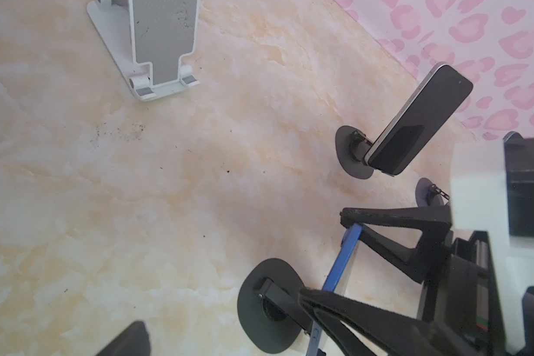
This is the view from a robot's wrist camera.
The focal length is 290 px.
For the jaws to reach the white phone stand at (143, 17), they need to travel 4.5 inches to the left, 3.4 inches up and 8.3 inches forward.
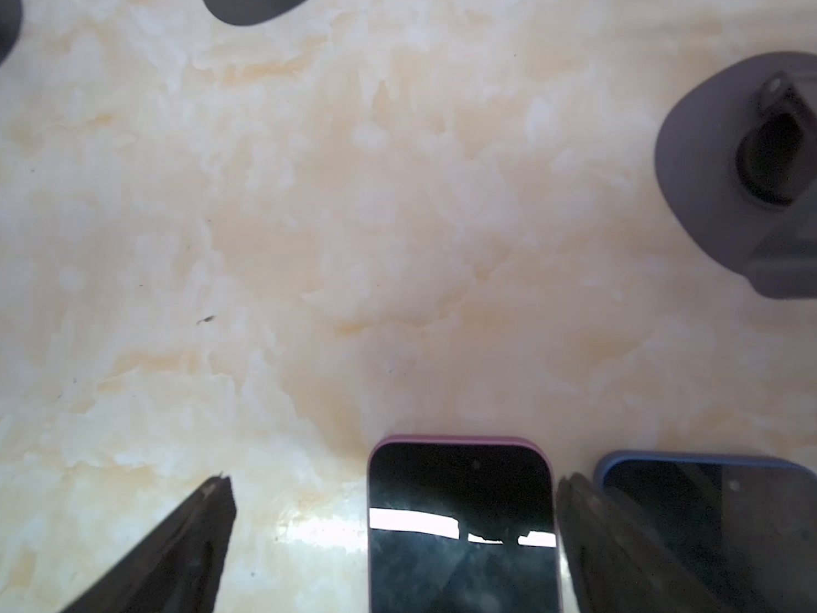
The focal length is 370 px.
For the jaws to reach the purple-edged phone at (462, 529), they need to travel 1.2 inches to the right, 2.2 inches down and 1.1 inches forward.
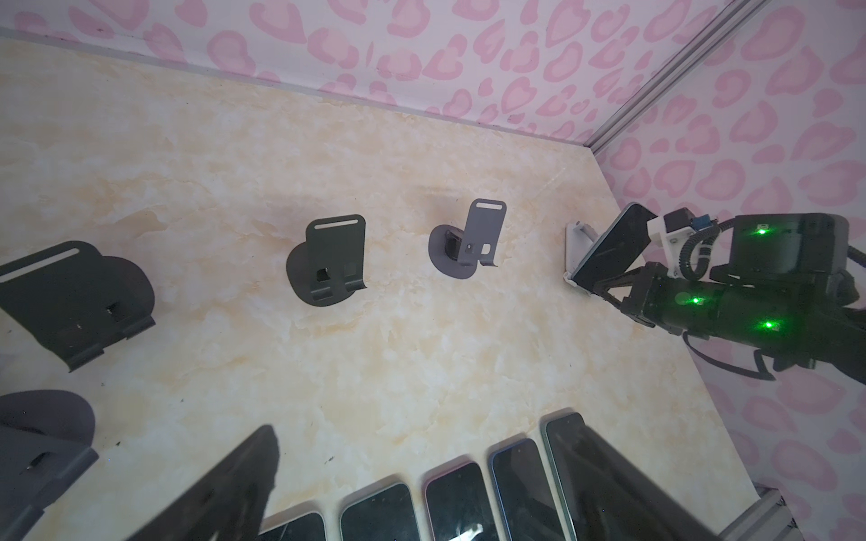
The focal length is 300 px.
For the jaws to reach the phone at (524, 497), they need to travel 4.8 inches to the right, 11.3 inches down and 5.5 inches forward.
